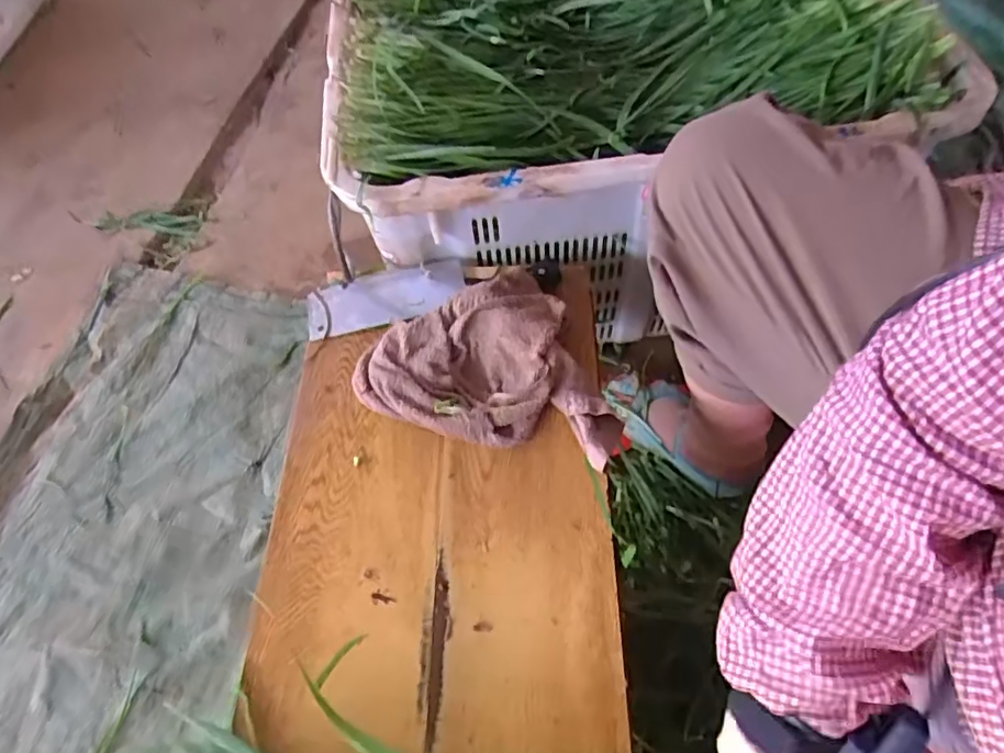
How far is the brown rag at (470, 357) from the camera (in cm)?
62.8
